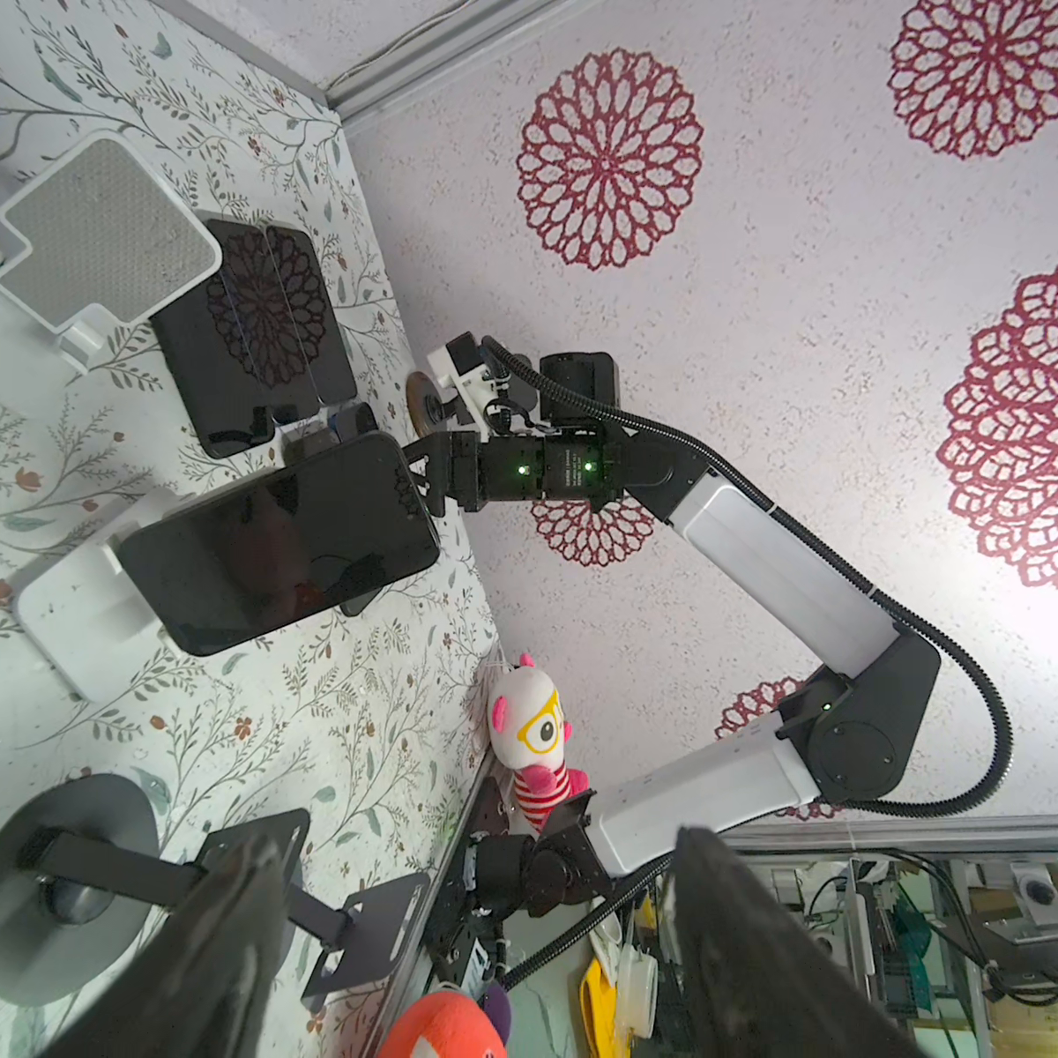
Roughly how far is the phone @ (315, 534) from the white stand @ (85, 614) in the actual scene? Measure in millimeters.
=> Best guess: 121 millimeters.
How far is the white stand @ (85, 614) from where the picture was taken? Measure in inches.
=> 11.6 inches.
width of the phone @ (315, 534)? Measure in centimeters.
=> 7.2 centimeters
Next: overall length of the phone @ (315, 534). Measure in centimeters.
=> That's around 14.4 centimeters.
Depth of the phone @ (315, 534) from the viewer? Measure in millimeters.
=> Looks like 290 millimeters.
